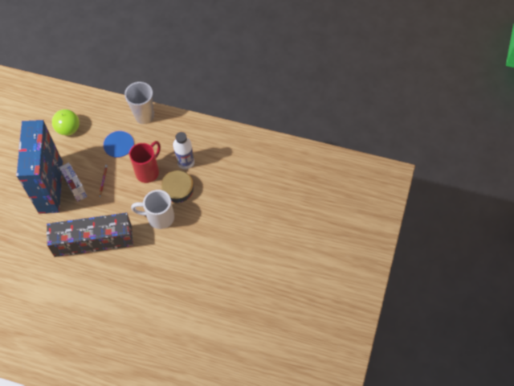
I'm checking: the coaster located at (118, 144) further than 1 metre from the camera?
yep
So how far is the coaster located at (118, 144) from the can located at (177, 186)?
approximately 0.23 metres
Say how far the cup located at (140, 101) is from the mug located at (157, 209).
approximately 0.33 metres
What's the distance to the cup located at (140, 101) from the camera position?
approximately 2.29 metres
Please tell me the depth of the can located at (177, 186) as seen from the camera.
approximately 2.16 metres
